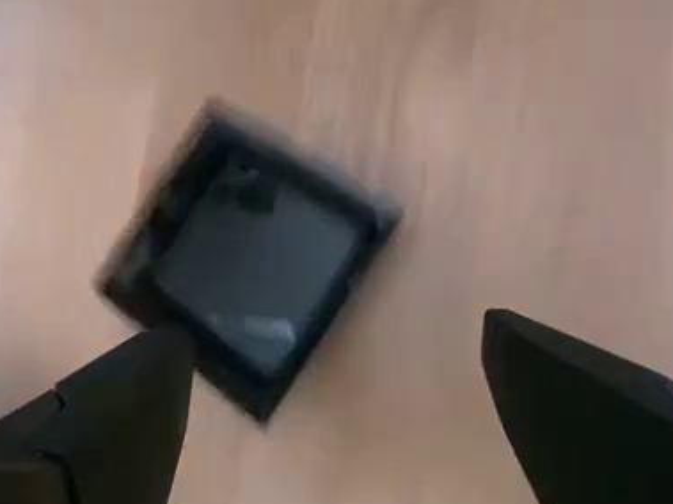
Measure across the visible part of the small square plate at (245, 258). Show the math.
Actual size ≈ 6.0 cm
Edges: (149, 195), (335, 319)
Size in pixels = √((335 − 149)² + (319 − 195)²) = 224 px
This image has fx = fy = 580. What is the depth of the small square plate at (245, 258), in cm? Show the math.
Distance from the camera = focal length × actual size ÷ size in pixels = 580 × 6.0 ÷ 224 = 15.5 cm
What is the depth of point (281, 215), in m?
0.15
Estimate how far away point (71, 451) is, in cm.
6.0
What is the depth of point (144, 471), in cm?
8.1
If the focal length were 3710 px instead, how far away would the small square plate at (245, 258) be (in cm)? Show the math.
Distance from the camera = focal length × actual size ÷ size in pixels = 3710 × 6.0 ÷ 224 = 99.4 cm
